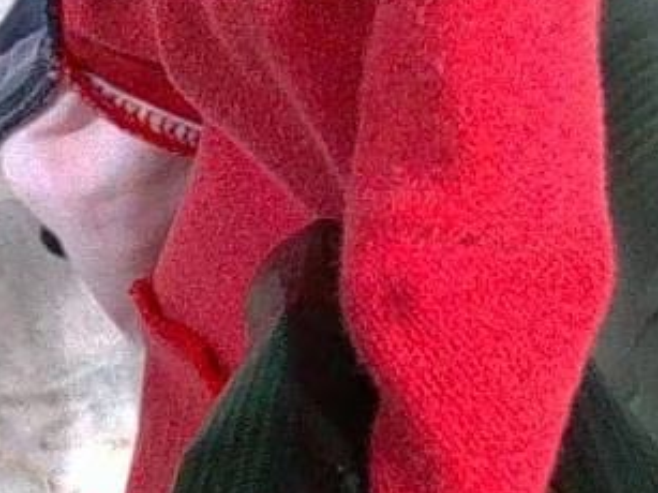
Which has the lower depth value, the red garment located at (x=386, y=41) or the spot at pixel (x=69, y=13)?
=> The red garment located at (x=386, y=41)
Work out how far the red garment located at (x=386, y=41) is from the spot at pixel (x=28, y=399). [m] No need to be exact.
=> Approx. 0.82 m
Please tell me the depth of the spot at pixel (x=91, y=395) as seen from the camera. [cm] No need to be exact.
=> Approx. 83 cm
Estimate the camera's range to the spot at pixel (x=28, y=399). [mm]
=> Approx. 815 mm
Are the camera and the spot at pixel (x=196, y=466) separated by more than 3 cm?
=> Yep
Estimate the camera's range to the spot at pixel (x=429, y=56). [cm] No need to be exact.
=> Approx. 6 cm
